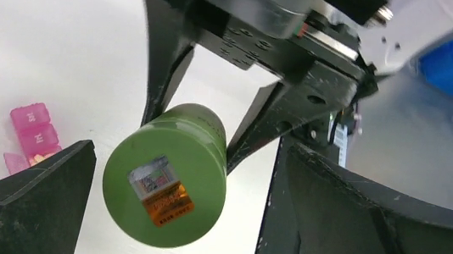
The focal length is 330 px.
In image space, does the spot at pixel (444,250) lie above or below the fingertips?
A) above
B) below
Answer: B
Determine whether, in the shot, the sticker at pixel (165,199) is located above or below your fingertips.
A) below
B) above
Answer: A
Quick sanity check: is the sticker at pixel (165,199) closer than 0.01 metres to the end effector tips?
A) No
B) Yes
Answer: A
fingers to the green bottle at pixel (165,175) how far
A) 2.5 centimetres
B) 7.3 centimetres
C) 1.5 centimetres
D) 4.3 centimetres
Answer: A
